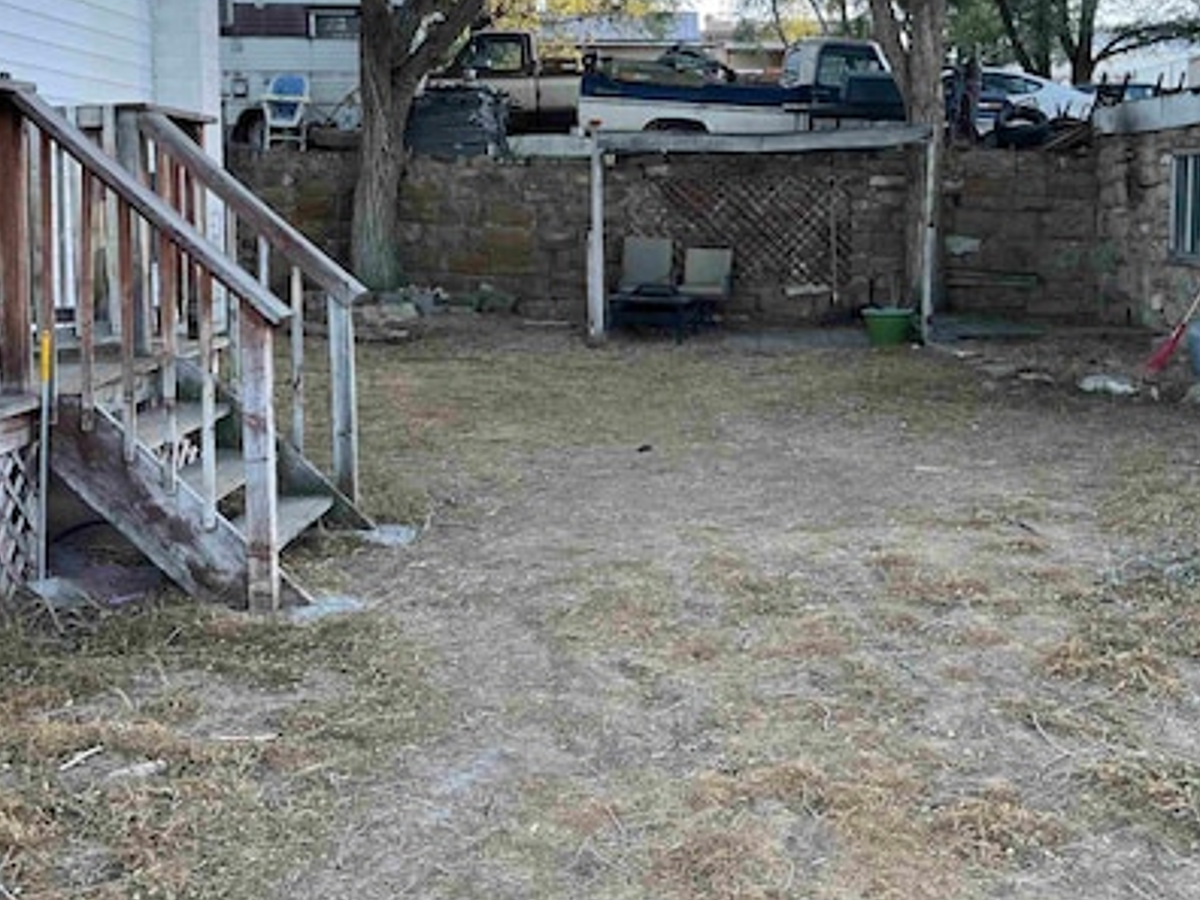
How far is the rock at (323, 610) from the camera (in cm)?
443.4
